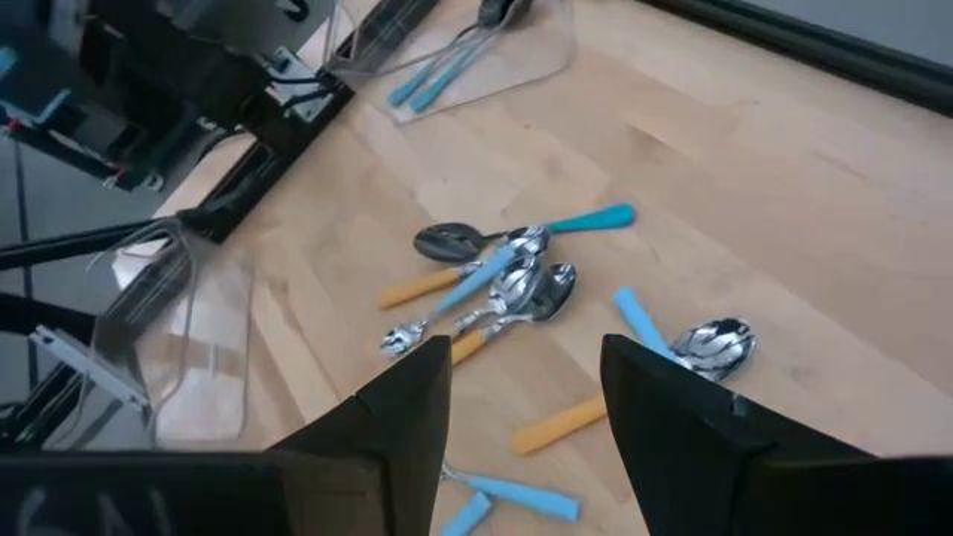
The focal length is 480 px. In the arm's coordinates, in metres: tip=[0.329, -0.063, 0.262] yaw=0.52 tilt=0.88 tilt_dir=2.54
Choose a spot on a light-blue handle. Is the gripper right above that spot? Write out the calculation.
Light-blue handle: pixel (617, 216)
Spot straight below the gripper: (676, 435)
Offset right in the picture ~ -0.021 m
Offset up in the picture ~ 0.176 m
Picture right, in the arm's axes = (cos(yaw), sin(yaw)) = (cos(0.52), sin(0.52)) = (0.868, 0.497)
Picture up, in the arm's axes = (-sin(yaw), cos(yaw)) = (-0.497, 0.868)
Move = offset right * picture right + offset up * picture up = -0.021 * (0.868, 0.497) + 0.176 * (-0.497, 0.868) = (-0.106, 0.142) m
Target = tip + move = (0.329, -0.063) + (-0.106, 0.142) = (0.223, 0.079) m
Length of the move = sqrt((-0.106)**2 + 0.142**2) = 0.177 m
Lined up (within 0.02 m)? 0.177 >= 0.02, so no
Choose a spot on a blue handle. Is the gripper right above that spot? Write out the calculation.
Blue handle: pixel (495, 265)
Spot straight below the gripper: (676, 435)
Offset right in the picture ~ -0.130 m
Offset up in the picture ~ 0.148 m
Picture right, in the arm's axes = (cos(yaw), sin(yaw)) = (cos(0.52), sin(0.52)) = (0.868, 0.497)
Picture up, in the arm's axes = (-sin(yaw), cos(yaw)) = (-0.497, 0.868)
Move = offset right * picture right + offset up * picture up = -0.130 * (0.868, 0.497) + 0.148 * (-0.497, 0.868) = (-0.186, 0.064) m
Target = tip + move = (0.329, -0.063) + (-0.186, 0.064) = (0.143, 0.001) m
Length of the move = sqrt((-0.186)**2 + 0.064**2) = 0.197 m
Lined up (within 0.02 m)? 0.197 >= 0.02, so no
